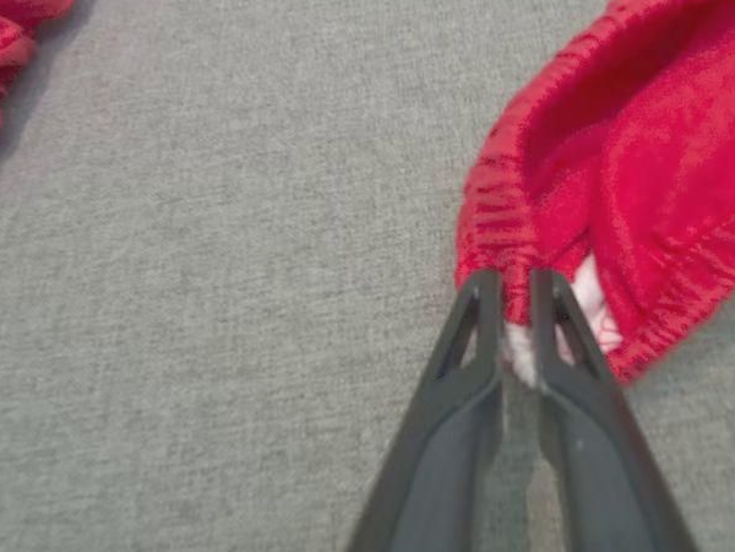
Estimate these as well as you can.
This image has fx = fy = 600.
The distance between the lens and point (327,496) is 0.11 m.
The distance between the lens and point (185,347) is 0.14 m.
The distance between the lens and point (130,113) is 0.19 m.
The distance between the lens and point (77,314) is 0.15 m.
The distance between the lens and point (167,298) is 0.15 m.
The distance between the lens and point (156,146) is 0.18 m.
